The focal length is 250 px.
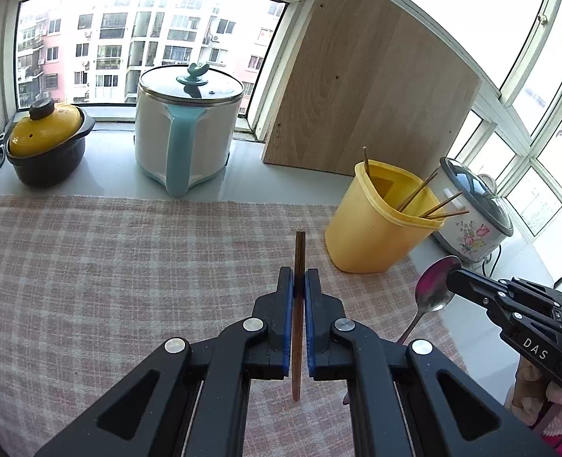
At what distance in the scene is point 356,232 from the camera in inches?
12.56

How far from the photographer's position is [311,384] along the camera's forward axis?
0.806ft

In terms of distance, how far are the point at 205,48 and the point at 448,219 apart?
25.25 inches

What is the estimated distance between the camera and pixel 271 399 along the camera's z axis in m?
0.22

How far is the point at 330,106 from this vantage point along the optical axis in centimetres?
44.0

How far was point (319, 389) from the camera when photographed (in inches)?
9.58

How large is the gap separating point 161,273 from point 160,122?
19.2 centimetres

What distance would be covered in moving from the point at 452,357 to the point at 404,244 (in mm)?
226

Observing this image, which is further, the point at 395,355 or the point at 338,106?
the point at 338,106

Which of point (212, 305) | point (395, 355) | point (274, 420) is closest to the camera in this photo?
point (395, 355)

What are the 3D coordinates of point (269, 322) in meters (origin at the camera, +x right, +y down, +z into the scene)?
(-0.005, 0.033, 0.084)

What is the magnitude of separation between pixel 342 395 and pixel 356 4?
1.979ft

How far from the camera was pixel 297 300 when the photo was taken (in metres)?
0.12

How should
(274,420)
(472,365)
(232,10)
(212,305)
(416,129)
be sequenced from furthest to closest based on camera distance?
(416,129) > (232,10) > (472,365) > (212,305) > (274,420)

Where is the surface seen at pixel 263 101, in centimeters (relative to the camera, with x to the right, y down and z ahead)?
(-4.0, -27.0, 49.0)

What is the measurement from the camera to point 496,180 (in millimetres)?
1163

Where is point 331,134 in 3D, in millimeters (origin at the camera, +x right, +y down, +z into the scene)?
(104, -193, 486)

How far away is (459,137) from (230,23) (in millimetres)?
940

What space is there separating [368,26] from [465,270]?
0.45 meters

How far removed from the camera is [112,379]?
176mm

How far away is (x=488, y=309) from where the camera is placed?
0.417 feet

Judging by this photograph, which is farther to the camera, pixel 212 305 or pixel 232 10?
pixel 232 10

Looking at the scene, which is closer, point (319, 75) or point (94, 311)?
point (94, 311)
